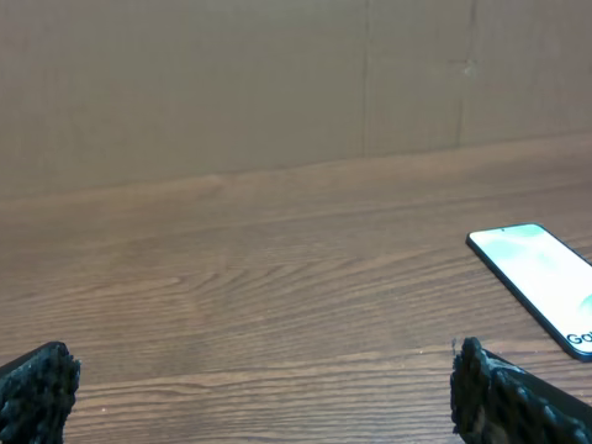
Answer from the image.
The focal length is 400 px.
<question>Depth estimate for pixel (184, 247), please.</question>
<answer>Approximately 44.6cm.</answer>
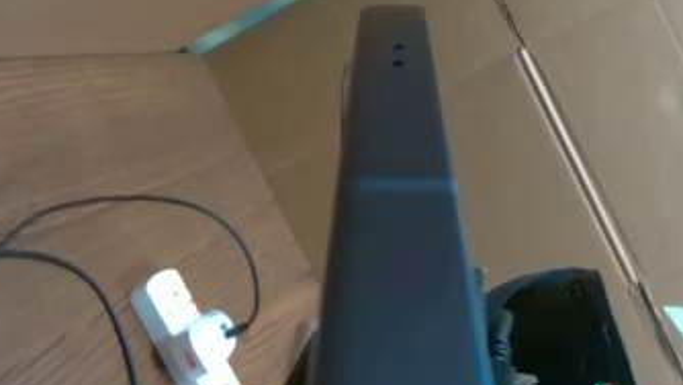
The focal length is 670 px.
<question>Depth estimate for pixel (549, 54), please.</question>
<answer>Approximately 90.0cm.</answer>
